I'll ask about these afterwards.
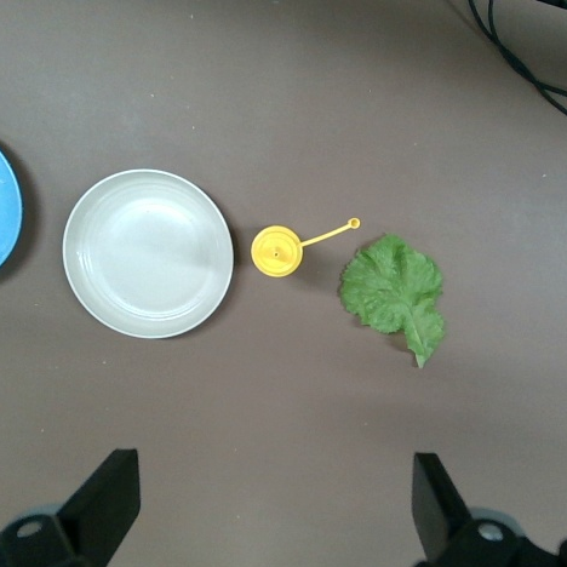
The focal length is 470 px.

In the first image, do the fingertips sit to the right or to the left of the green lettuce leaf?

Left.

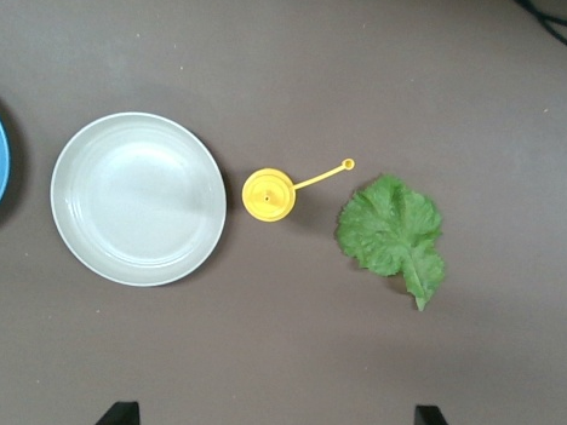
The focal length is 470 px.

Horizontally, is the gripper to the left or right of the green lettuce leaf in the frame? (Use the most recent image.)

Left.

